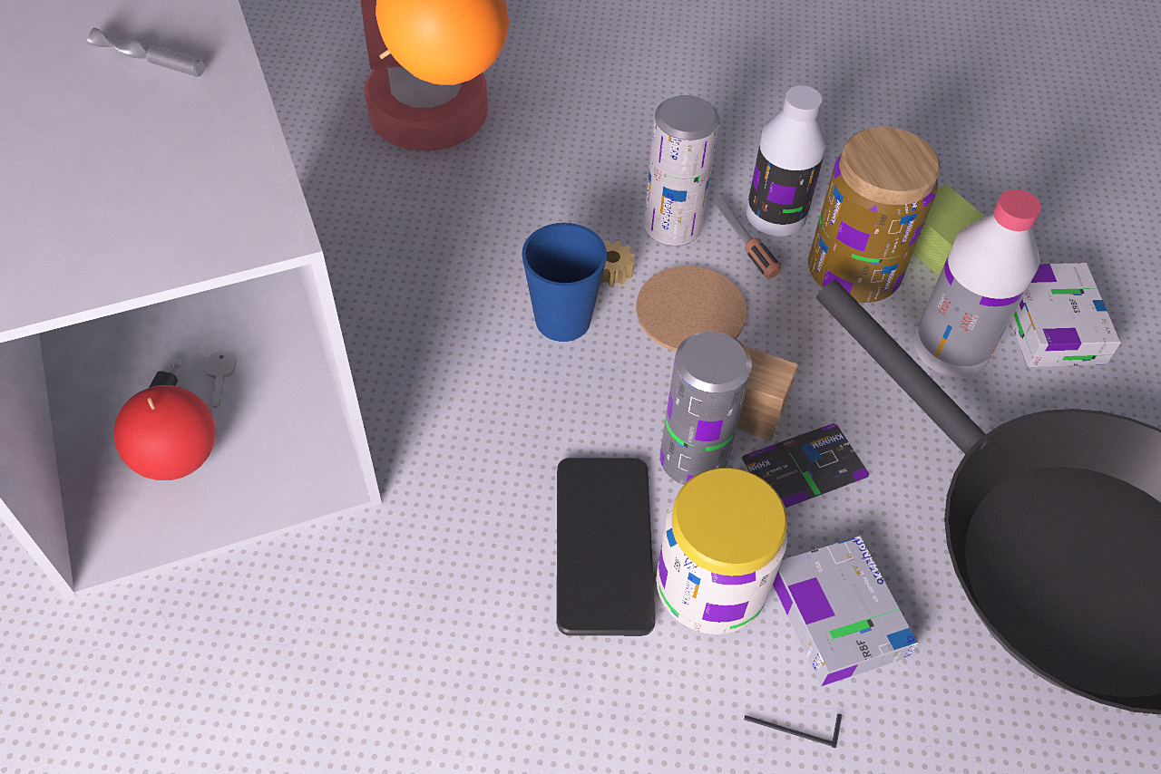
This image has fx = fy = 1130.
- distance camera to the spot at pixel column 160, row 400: 820 millimetres
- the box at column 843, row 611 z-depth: 788 millimetres
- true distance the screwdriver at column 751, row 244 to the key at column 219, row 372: 465 millimetres
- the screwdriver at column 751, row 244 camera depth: 1001 millimetres
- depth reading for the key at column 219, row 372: 911 millimetres
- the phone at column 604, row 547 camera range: 831 millimetres
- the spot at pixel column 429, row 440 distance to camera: 891 millimetres
